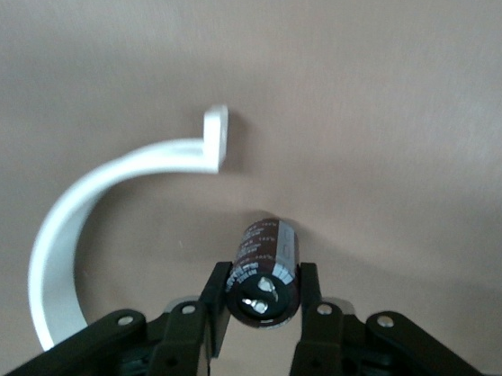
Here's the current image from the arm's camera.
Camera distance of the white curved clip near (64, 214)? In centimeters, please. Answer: 15.9 centimeters from the camera.
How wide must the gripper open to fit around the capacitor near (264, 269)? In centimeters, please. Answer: 2.6 centimeters
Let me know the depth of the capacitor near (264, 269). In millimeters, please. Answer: Somewhere near 128 millimeters.
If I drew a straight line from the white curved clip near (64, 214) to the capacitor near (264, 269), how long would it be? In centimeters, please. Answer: That's roughly 10.0 centimeters.
